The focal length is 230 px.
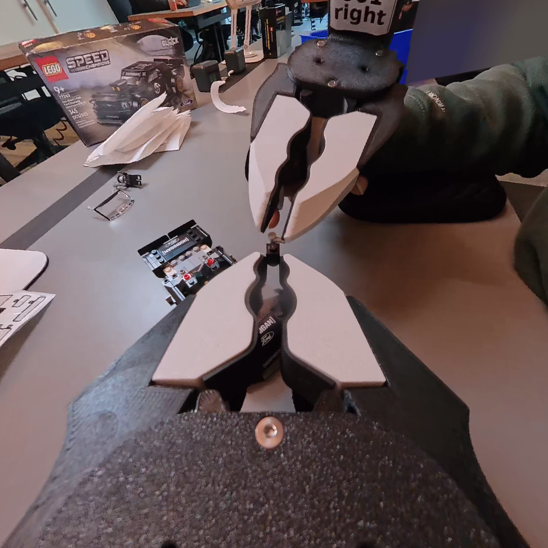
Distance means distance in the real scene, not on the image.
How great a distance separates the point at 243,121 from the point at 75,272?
0.430 meters

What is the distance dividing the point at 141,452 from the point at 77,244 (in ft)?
1.095

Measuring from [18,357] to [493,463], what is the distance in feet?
1.174

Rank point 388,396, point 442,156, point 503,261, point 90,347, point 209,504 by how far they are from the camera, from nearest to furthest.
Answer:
point 209,504, point 388,396, point 90,347, point 503,261, point 442,156

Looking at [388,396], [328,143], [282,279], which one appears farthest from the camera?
[328,143]

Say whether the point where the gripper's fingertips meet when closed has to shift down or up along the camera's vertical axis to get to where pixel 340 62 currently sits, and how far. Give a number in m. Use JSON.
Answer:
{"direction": "up", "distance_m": 0.129}

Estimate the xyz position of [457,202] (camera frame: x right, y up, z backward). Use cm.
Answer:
(19.8, 7.8, -24.8)

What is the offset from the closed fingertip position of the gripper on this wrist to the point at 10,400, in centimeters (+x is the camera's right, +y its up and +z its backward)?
(-20.2, -10.7, -3.4)

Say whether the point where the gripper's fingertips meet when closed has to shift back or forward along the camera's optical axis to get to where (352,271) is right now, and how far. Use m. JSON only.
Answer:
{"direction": "forward", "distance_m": 0.085}

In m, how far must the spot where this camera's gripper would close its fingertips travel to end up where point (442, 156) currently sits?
0.243

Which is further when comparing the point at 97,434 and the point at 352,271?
the point at 352,271

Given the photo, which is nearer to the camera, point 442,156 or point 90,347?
point 90,347

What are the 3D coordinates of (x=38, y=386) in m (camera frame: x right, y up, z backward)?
(-0.187, -0.089, -0.183)

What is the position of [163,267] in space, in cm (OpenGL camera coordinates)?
(-10.6, 0.6, -22.1)

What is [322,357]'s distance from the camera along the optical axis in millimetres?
69

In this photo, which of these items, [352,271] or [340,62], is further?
[352,271]

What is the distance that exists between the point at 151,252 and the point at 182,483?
224mm

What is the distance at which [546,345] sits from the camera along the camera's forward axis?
17.2cm

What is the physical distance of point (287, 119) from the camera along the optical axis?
0.144 meters

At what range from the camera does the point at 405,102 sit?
222mm

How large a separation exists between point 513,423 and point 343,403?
169mm

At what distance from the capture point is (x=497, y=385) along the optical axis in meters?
0.159

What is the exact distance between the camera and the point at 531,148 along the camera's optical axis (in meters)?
0.250

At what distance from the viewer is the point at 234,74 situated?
2.626 ft

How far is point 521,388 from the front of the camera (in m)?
0.157

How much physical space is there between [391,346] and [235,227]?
0.789 feet

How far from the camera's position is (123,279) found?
0.805 feet
